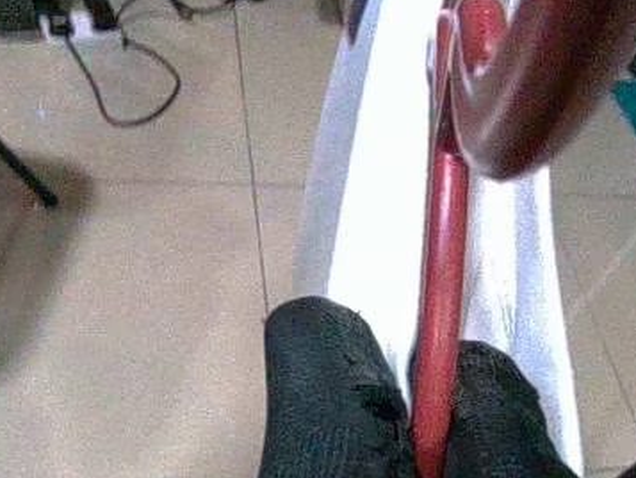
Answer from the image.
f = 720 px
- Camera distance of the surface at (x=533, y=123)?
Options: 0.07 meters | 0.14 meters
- 0.07 meters
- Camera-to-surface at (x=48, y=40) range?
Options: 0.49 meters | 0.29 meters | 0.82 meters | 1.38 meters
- 1.38 meters
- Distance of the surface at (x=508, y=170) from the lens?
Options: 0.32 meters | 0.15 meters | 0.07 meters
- 0.07 meters
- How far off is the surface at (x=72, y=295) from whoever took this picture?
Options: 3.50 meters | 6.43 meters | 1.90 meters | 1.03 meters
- 1.03 meters
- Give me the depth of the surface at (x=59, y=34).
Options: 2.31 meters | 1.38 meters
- 1.38 meters
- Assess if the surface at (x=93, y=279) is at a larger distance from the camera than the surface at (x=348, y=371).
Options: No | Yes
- Yes
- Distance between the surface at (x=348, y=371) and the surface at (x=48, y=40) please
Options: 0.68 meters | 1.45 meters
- 1.45 meters
